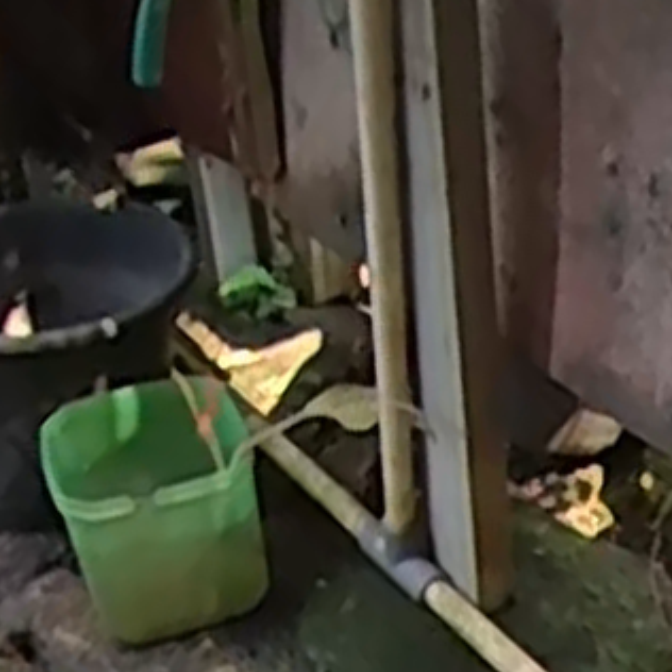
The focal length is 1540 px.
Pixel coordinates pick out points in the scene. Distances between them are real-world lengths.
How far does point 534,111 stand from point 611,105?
0.059 meters

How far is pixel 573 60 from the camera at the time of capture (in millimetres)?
901

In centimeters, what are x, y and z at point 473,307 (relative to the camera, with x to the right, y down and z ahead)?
(8.7, -1.8, 97.9)

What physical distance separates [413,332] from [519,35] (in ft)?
0.670

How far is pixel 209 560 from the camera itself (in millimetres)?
1145

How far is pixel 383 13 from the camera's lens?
0.896m

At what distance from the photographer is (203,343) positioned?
1431 mm

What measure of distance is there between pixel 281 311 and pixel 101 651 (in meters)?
0.419

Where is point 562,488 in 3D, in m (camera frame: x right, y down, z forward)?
(0.180, 0.121, 1.216)

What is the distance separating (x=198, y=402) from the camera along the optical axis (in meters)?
1.100

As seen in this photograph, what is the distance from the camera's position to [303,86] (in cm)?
116.0

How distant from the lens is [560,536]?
1.152 metres

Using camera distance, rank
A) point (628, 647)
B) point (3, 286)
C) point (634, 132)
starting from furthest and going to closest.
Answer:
point (3, 286) → point (628, 647) → point (634, 132)

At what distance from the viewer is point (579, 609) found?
107.7cm

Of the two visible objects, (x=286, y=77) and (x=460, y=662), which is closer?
(x=460, y=662)

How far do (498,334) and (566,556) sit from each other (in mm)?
217

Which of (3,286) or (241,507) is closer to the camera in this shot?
(241,507)

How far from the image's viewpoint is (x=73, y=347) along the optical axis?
117.2 cm

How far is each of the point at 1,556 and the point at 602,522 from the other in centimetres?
49.5

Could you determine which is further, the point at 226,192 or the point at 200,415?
the point at 226,192

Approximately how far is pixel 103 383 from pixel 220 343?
0.878 ft

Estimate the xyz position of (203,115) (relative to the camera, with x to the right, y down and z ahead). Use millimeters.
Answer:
(-108, -180, 1287)

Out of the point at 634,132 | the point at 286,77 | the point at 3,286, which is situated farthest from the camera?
the point at 3,286
